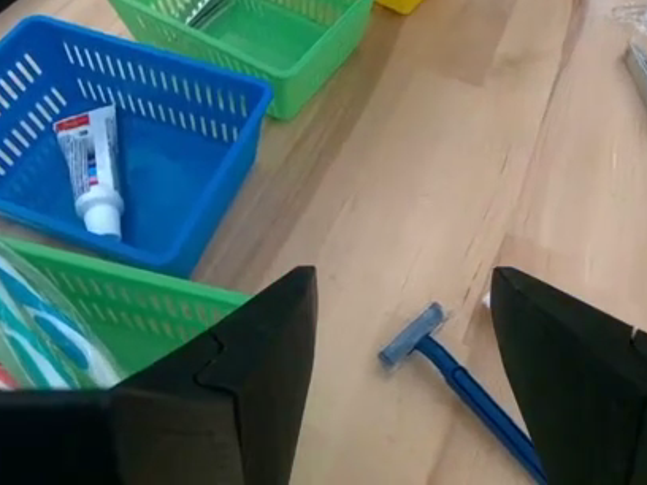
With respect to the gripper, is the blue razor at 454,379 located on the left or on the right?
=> Right
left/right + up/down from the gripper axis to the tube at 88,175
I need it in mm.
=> Left by 159 mm; down by 24 mm
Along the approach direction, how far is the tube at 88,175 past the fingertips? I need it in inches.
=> Roughly 6.6 in
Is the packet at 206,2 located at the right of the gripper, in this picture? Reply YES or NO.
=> NO
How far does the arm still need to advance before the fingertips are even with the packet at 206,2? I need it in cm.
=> Roughly 30.0 cm
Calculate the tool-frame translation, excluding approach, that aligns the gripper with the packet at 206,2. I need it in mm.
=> Left by 123 mm; up by 67 mm
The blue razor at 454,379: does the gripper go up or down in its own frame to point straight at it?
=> Down
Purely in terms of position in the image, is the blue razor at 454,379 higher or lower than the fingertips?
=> Lower
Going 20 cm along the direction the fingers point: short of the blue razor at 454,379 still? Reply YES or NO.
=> NO
